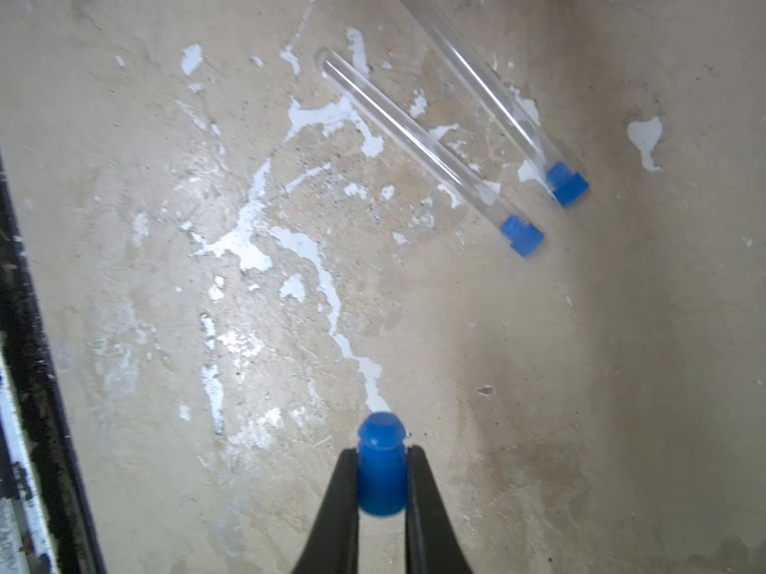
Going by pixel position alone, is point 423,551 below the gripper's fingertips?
Yes.
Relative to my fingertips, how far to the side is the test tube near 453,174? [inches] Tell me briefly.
Best guess: 1.7 in to the right.
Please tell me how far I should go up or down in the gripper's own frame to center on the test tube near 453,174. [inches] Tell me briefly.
The gripper should go 2.3 in up.
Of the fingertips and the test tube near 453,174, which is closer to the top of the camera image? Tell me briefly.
The test tube near 453,174 is nearer the top of the camera image than the fingertips.
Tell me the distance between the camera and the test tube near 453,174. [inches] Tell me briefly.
I'd estimate 7.5 in.
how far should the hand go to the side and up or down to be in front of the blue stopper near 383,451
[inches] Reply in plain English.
0.1 in to the right and 0.5 in up, then it's aligned.
